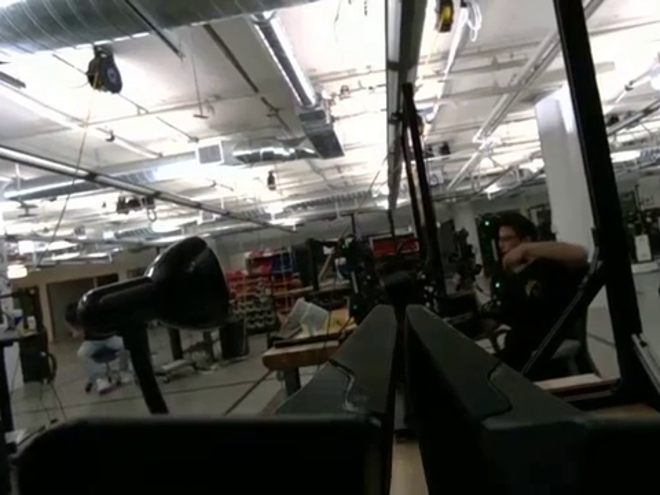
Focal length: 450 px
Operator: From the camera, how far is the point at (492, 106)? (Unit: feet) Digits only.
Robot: 17
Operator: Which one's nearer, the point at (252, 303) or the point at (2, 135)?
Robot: point at (2, 135)
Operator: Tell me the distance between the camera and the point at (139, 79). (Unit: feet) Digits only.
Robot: 13
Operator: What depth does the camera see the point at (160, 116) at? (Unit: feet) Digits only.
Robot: 15
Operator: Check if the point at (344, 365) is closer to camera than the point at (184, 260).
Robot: yes
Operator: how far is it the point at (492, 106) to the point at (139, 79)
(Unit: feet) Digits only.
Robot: 12
